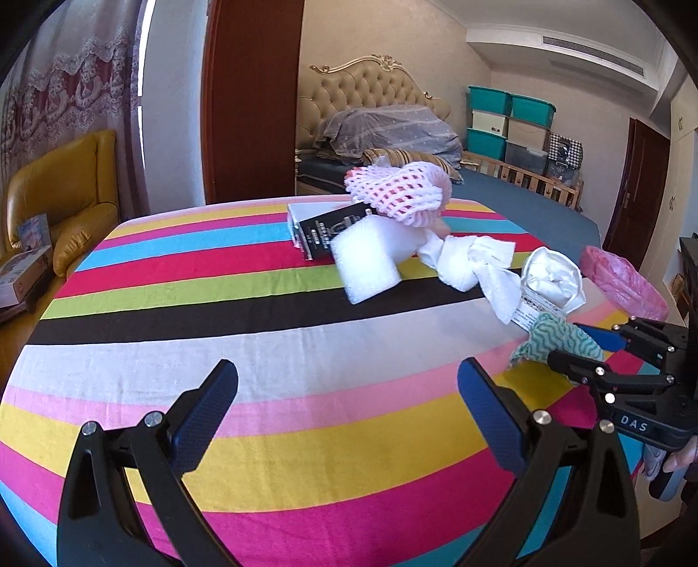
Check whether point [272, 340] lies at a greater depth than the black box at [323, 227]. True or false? false
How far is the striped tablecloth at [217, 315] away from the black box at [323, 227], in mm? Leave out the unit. 129
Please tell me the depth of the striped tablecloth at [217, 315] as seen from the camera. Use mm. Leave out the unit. 208
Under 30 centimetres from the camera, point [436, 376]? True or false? true
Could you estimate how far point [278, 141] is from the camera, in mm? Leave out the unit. 671
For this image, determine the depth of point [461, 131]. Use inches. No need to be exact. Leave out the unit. 116
